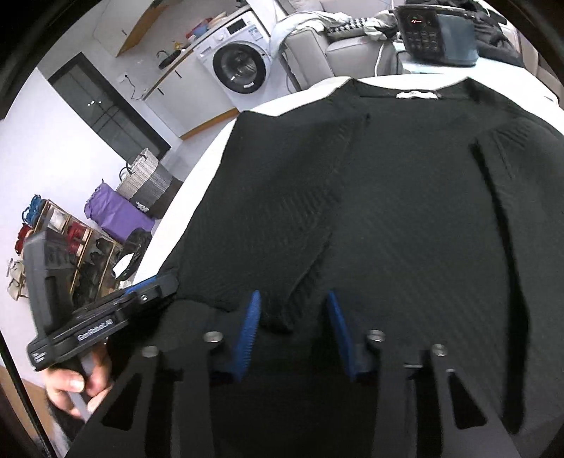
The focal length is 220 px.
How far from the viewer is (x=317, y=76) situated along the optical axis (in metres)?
1.052

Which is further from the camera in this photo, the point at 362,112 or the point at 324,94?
the point at 324,94

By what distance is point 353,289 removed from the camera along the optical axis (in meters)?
0.114

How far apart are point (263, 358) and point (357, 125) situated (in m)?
0.218

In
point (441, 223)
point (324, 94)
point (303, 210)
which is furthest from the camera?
point (324, 94)

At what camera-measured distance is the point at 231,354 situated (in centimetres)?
6.8

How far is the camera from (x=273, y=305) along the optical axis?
5.06 inches

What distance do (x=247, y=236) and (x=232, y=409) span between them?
128mm

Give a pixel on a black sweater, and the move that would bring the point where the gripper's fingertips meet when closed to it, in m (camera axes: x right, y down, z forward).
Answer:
[405,197], offset (0.077, -0.068, 0.000)

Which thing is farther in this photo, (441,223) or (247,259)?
(247,259)

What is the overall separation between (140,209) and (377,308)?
5.621ft

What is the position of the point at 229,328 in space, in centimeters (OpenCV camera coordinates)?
(-2.5, 3.5, 8.0)

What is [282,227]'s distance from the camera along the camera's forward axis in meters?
0.159

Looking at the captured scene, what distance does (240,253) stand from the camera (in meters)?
0.165

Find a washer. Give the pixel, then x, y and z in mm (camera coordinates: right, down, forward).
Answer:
(239, 69), at (-415, -1428, 1307)

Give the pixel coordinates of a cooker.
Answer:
(437, 33)

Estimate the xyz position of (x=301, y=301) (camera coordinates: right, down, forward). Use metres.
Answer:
(0.007, 0.034, 0.125)

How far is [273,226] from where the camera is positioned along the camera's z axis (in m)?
0.164

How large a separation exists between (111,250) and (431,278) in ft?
5.755

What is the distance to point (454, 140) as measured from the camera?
13.1 centimetres
